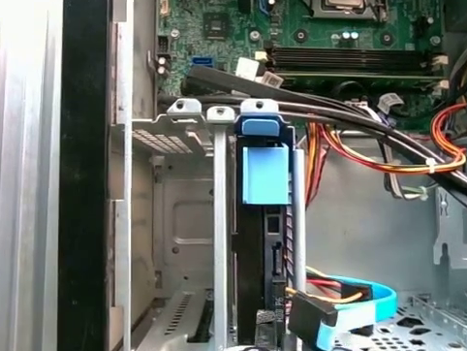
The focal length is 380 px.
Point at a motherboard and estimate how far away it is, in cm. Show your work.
Location: (331, 13)
Endpoints: (158, 17), (441, 17)
Span in the image = 441 − 158 = 283 px
Real span ≈ 24.4 cm
Distance from the camera = focal length × real span / span in the image = 380 × 24.4 / 283 = 32.8 cm
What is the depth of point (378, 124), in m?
0.260
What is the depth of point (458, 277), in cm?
31.1
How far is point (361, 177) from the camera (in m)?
0.339
